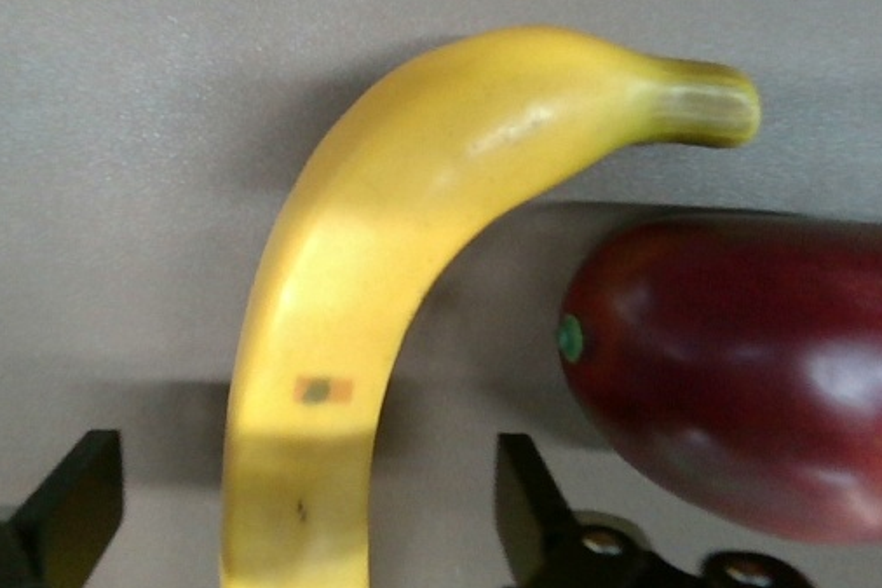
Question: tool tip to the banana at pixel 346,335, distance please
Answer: Roughly 5.0 centimetres.

